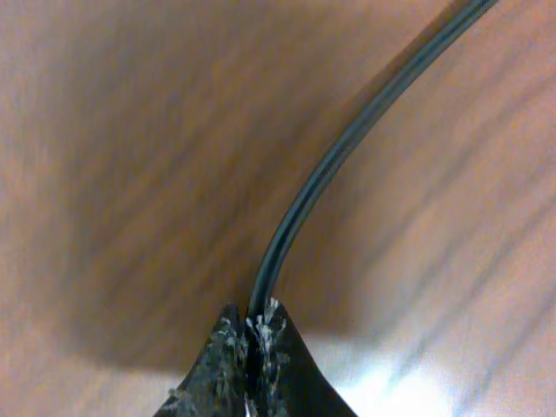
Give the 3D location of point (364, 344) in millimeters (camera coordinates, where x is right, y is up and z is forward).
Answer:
(23, -36, 101)

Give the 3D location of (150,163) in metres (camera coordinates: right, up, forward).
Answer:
(-0.034, 0.012, 0.097)

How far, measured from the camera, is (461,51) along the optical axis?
0.093m

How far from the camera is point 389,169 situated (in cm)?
9.5

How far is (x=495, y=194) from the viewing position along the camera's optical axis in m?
0.098

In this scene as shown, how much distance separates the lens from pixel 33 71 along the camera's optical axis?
9.5 cm

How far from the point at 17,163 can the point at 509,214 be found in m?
0.129

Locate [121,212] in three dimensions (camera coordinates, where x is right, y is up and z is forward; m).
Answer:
(-0.042, -0.001, 0.098)

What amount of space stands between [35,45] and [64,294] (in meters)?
0.068

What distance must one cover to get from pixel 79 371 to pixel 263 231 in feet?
0.213

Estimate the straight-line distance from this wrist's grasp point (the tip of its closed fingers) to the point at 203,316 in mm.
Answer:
14

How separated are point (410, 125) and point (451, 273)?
0.039m

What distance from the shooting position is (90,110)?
9.6 centimetres

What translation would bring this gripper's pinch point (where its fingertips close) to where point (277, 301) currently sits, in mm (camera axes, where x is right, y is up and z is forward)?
(7, 11, -1)

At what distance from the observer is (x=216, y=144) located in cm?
9.7

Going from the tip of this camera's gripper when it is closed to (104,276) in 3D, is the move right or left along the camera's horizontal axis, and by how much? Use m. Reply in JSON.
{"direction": "left", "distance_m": 0.039}

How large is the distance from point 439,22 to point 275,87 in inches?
1.68

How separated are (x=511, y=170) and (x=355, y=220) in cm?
4.1

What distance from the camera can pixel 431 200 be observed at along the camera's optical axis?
9.6 centimetres

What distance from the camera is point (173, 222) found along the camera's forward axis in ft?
0.321

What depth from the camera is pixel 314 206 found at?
0.310 feet
